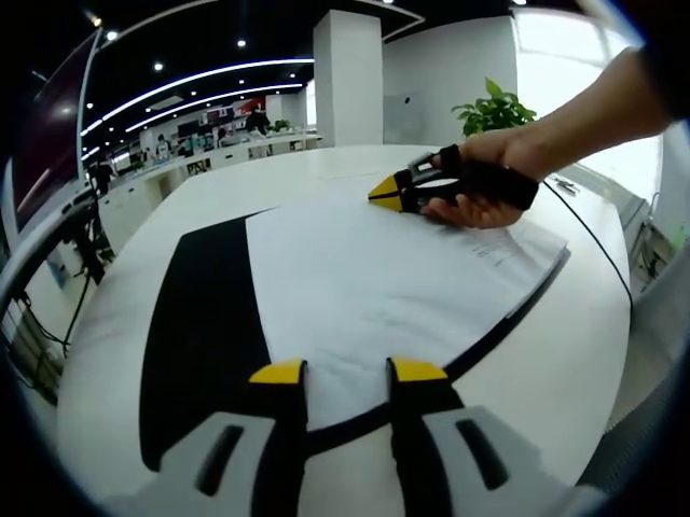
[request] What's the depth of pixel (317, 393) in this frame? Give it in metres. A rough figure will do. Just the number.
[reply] 0.11
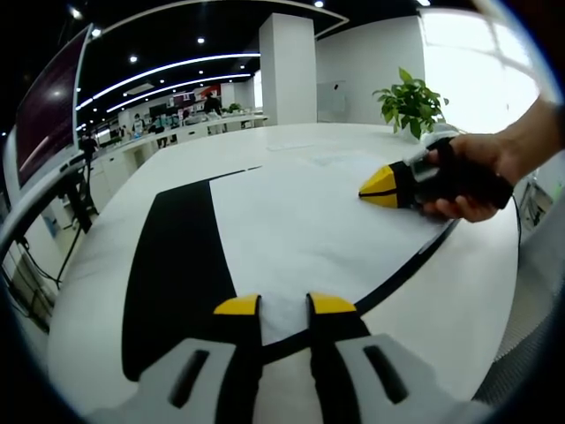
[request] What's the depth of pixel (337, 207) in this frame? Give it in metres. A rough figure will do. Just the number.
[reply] 0.21
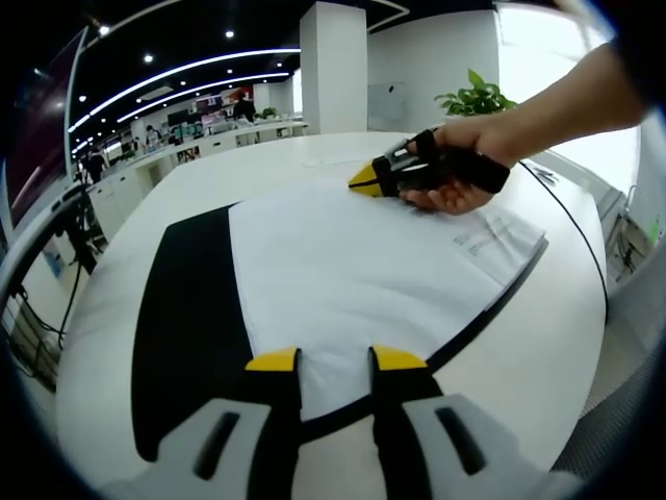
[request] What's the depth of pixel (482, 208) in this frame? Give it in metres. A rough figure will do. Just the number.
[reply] 0.26
